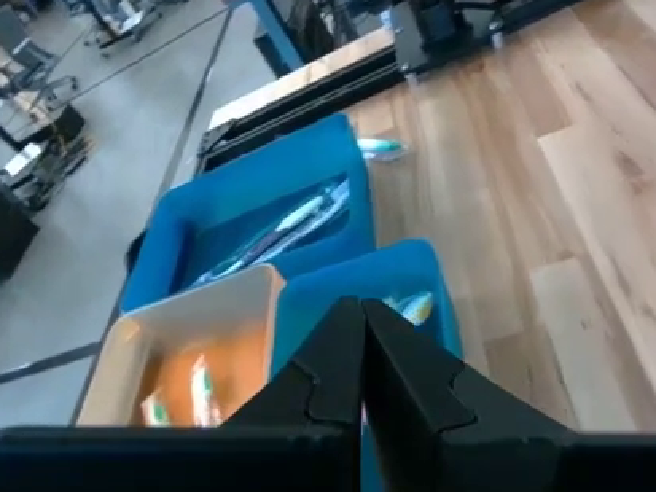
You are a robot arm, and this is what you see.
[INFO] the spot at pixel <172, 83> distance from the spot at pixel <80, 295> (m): 2.14
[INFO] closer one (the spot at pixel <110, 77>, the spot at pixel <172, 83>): spot at pixel <172, 83>
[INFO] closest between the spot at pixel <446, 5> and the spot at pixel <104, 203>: spot at pixel <446, 5>
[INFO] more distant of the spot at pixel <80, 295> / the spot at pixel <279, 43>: spot at pixel <80, 295>
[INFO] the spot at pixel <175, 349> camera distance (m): 0.51
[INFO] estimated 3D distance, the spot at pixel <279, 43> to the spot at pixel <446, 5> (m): 1.20
